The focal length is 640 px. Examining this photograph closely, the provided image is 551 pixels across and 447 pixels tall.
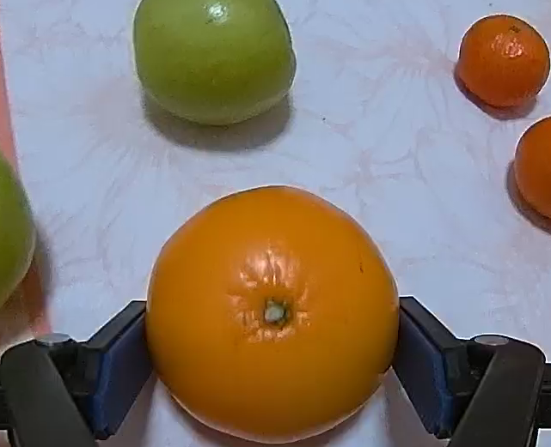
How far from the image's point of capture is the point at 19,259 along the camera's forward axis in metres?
0.149

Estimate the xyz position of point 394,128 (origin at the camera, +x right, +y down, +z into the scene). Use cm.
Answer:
(4.2, -3.3, 22.2)

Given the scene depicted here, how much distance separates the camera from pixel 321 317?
124 millimetres

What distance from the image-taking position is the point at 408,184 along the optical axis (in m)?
0.210

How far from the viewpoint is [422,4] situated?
0.864ft

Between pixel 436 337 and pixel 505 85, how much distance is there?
134 mm

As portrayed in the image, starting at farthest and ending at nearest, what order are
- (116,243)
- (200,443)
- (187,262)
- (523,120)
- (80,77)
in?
(523,120), (80,77), (116,243), (200,443), (187,262)

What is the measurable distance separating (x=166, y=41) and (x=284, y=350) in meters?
0.100

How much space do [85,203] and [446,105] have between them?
0.441 feet

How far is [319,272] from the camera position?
12.7 cm

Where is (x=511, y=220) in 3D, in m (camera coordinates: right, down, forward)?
(0.080, 0.000, 0.207)

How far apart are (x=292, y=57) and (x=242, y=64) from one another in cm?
2.0

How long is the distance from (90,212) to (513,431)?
5.60 inches

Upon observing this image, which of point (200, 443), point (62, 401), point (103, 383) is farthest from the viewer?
point (200, 443)

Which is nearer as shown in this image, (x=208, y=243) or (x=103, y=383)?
(x=103, y=383)

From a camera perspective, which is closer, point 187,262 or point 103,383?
point 103,383

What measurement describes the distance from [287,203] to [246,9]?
73mm

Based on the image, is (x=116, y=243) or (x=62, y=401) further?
(x=116, y=243)

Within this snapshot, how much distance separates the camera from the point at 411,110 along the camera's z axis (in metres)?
0.228

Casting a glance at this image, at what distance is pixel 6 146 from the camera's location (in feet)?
0.636

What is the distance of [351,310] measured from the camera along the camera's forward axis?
0.127 m

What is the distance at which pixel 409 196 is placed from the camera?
0.207 meters

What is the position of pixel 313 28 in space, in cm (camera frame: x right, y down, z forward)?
(1.5, -7.6, 24.4)
